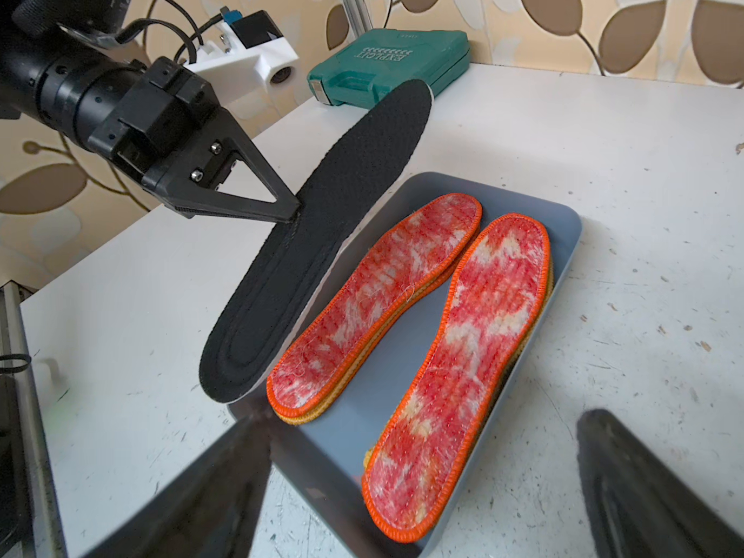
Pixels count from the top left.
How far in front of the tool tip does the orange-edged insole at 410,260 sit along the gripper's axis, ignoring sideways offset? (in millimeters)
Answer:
225 mm
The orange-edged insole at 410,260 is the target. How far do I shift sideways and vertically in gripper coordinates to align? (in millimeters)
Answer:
left by 8 mm / down by 84 mm
